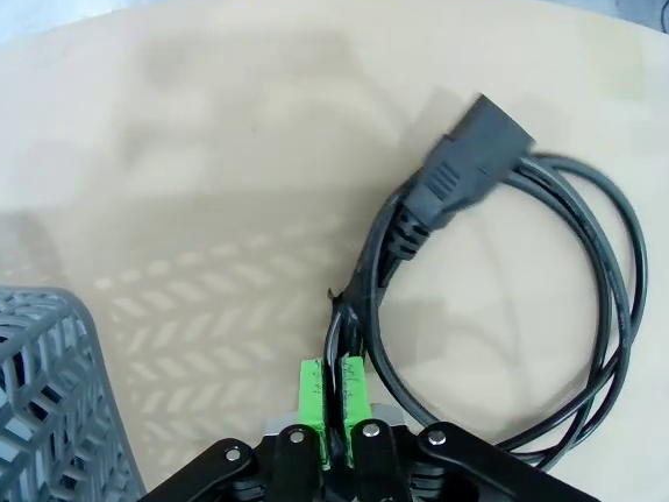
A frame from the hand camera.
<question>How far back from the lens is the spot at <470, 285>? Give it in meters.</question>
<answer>0.167 meters</answer>
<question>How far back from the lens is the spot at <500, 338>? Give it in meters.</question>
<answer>0.174 meters</answer>
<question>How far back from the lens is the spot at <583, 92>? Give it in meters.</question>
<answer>0.150 meters</answer>
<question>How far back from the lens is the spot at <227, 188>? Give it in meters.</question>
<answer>0.153 meters</answer>
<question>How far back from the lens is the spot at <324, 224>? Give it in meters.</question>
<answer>0.158 meters</answer>
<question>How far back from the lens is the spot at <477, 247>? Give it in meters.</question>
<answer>0.164 meters</answer>
